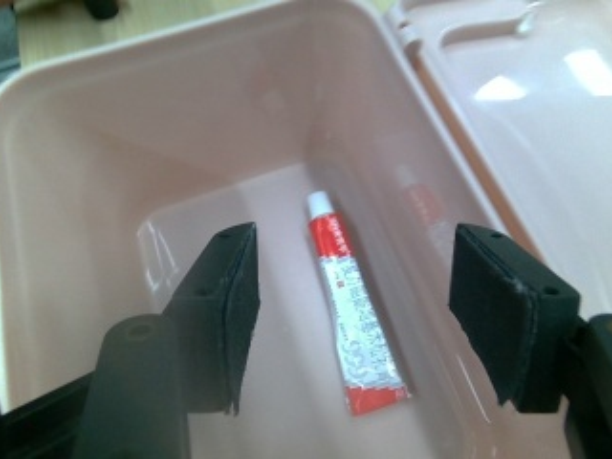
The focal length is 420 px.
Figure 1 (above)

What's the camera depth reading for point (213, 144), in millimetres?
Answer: Roughly 239 mm.
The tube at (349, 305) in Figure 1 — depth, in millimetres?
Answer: About 234 mm.
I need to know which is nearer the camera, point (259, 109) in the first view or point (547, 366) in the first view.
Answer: Pretty sure it's point (547, 366) in the first view.
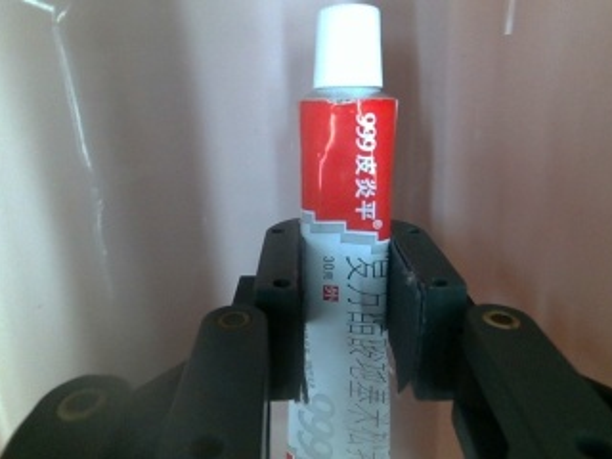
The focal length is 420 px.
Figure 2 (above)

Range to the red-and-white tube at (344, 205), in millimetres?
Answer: 87 mm or so.
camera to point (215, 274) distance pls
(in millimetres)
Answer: Point (215, 274) sits about 124 mm away.
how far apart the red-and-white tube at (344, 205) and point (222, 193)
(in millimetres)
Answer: Roughly 44 mm in a straight line.
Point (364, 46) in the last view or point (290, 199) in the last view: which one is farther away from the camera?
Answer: That's point (290, 199) in the last view.
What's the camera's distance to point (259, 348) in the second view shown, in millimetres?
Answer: Looks like 64 mm.
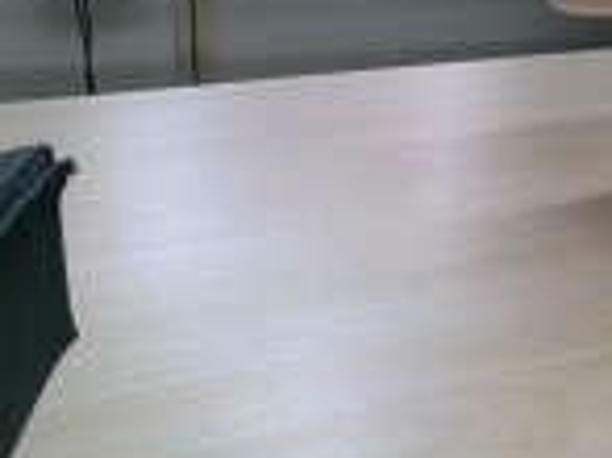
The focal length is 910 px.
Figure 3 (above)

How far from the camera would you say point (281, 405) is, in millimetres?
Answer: Looks like 262 mm.
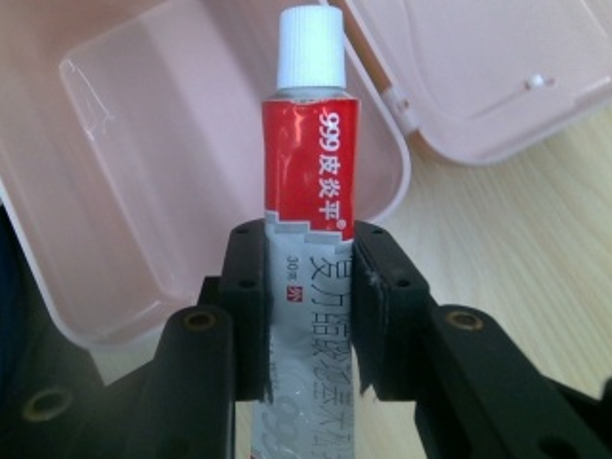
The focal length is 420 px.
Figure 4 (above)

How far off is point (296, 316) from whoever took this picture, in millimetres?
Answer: Approximately 92 mm.
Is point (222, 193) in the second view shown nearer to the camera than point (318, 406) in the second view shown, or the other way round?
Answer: Point (318, 406) in the second view shown.
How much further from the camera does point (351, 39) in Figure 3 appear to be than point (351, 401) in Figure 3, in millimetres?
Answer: 917 mm farther.
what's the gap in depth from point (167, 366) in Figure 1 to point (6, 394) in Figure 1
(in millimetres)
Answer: Around 54 mm deeper.
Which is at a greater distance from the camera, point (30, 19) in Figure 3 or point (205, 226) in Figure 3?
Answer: Point (30, 19) in Figure 3 lies farther out.
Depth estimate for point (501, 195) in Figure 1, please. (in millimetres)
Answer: Close to 144 mm.
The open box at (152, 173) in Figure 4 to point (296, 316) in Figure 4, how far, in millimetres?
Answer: Close to 231 mm.
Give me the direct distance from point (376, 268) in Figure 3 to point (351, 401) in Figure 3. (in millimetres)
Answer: It's about 86 mm.
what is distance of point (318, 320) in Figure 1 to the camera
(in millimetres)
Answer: 245 mm.
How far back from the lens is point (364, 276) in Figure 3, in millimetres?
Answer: Looks like 337 mm.
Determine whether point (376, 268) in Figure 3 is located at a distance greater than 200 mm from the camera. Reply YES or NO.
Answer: YES.
